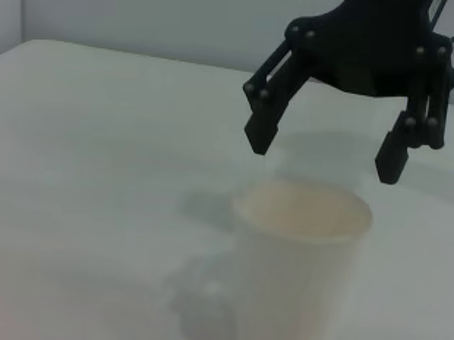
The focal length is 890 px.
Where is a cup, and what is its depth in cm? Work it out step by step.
Pixel: (298, 273)
Edges: (236, 273), (352, 273)
Size in the image = 352 - 236 = 116 px
Physical size ≈ 5.7 cm
Depth = focal length · physical size / size in the image = 890 · 5.7 / 116 = 43.7 cm
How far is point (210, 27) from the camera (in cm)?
92.0
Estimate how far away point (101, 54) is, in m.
0.933
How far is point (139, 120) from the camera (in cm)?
76.5
